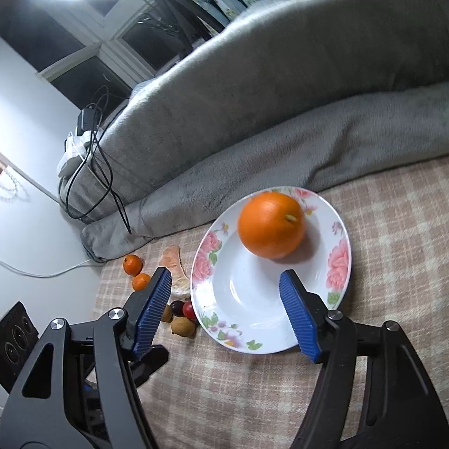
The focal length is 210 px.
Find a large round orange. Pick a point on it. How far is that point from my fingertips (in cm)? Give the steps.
Where the fingertips would meet: pixel (225, 276), depth ≈ 12.9 cm
Large round orange: pixel (270, 222), depth ≈ 17.7 cm
Ahead = object depth − fingertip depth = 17.7 − 12.9 = 4.8 cm
Right of the fingertips ≈ 3.9 cm
Down from the fingertips ≈ -3.3 cm
Straight-line distance = √(ahead² + right² + down²) = √(4.8² + 3.9² + (-3.3)²) = 7.0 cm
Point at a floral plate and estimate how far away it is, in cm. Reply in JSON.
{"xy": [238, 306], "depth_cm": 21.6}
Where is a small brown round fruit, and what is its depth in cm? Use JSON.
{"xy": [180, 326], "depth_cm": 22.8}
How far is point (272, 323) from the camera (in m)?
0.18
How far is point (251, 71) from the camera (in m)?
0.18
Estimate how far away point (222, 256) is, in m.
0.26
